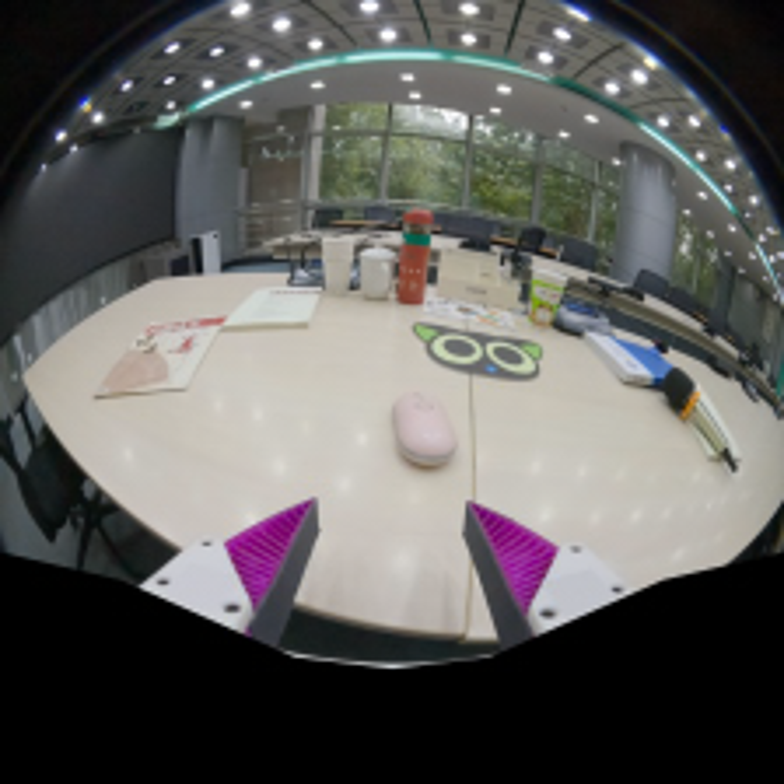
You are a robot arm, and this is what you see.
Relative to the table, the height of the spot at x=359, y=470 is 0.000m.
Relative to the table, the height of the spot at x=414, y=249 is 0.129m.
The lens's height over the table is 0.219m.
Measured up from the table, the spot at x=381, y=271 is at 0.074m.
